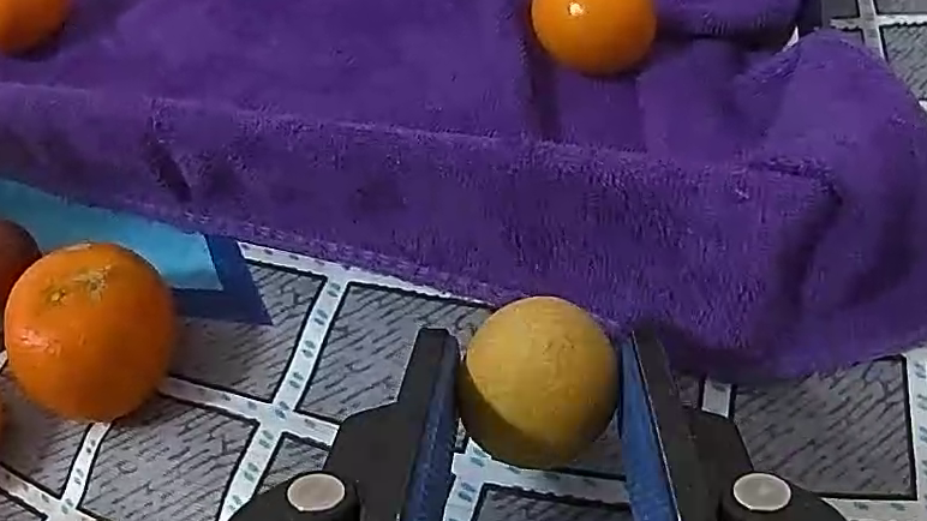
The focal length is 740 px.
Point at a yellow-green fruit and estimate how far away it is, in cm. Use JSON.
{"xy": [539, 367], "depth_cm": 11.2}
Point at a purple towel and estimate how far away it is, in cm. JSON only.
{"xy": [293, 54], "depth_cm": 22.1}
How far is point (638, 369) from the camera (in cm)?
10.9
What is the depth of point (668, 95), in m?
0.189
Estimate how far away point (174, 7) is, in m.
0.249
